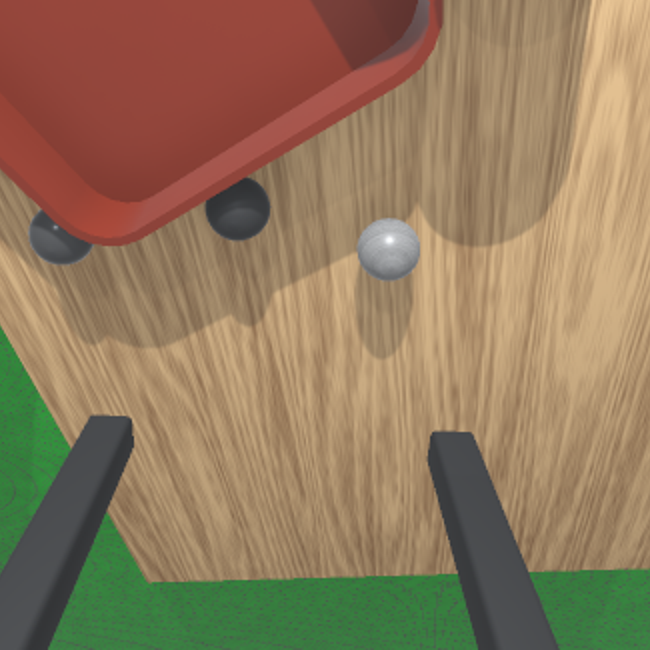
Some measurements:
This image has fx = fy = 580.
What direction, left or right, puts the gripper in line with the ball at (55, 243)? Answer in a sentence.
Answer:
Compared with the jaws, the ball at (55, 243) is off to the left.
You're trying to reach the tray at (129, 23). Move left or right? Answer in a sentence.
Answer:
The lateral correction needed for the tray is to the left.
Is the gripper going to be short of the ball at (239, 211) even after moving 10 centimetres in the direction it points?
Answer:
yes
How far must the arm move sideways so the gripper is aligned with point (499, 205), in cm? Answer in a sentence.
Answer:
For the fingers to line up with point (499, 205), the hand should shift 12.7 centimetres to the right.
Compute the distance between the fingertips and the ball at (389, 249). (in cm) Answer in a sentence.
Answer:
The Euclidean distance from the gripper fingertips to the ball at (389, 249) is 21.7 centimetres.
